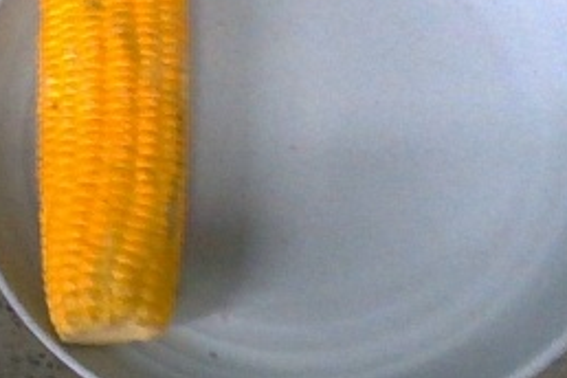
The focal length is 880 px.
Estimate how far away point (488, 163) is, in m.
0.284
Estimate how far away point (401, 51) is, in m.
0.305
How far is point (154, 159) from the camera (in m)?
0.265
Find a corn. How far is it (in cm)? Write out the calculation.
Location: (113, 34)
Endpoints: (37, 116), (184, 118)
Size in pixels = √((184 − 37)² + (118 − 116)²) = 147 px
Real size ≈ 4.6 cm
Depth = focal length × real size ÷ size in pixels = 880 × 4.6 ÷ 147 = 27.5 cm
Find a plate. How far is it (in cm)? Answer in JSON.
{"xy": [431, 78], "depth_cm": 29.9}
